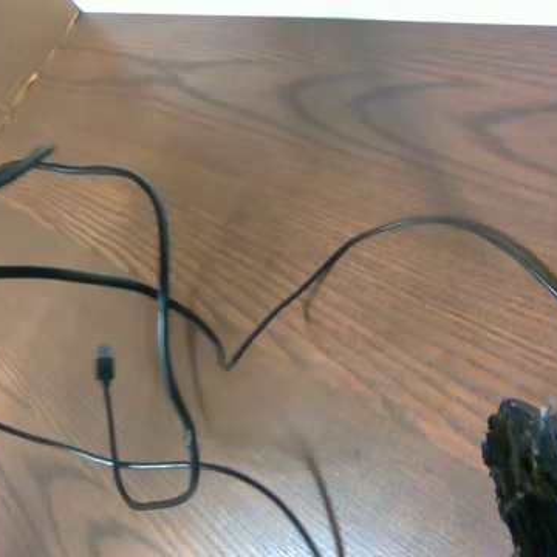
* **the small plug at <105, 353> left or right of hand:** Left
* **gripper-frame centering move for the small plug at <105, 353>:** 0.12 m to the left, then 0.22 m down
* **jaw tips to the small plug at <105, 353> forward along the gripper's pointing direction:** 0.37 m
